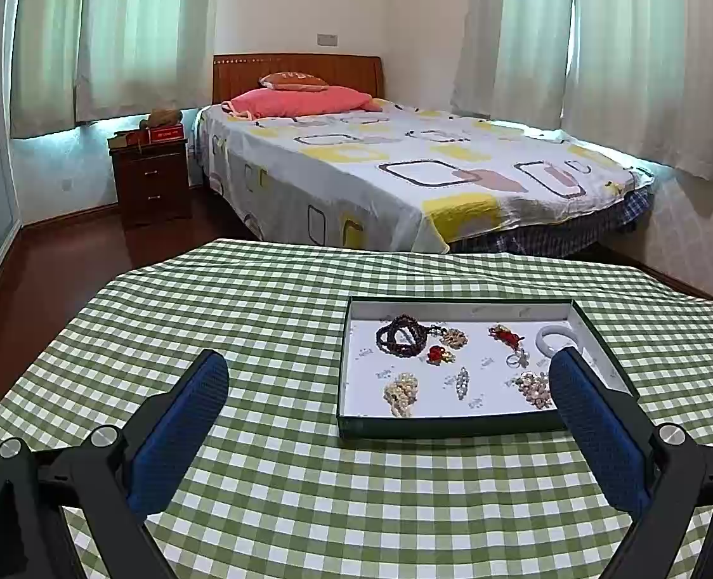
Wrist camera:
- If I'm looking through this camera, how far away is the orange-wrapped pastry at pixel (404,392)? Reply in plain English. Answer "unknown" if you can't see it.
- unknown
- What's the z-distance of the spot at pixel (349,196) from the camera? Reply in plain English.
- 36.0 inches or so.
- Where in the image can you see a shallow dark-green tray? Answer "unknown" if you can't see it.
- (452,429)
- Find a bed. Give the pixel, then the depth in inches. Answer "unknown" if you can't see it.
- (421,177), 36.0 inches
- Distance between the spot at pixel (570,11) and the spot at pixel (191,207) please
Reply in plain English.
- Close to 97.1 inches.
